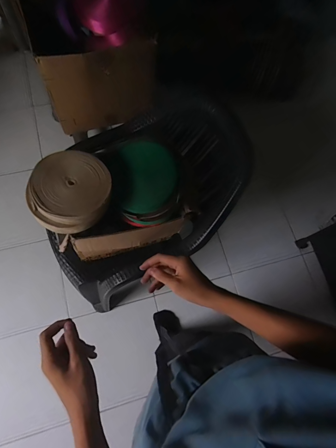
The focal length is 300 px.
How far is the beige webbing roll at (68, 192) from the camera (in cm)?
80.5
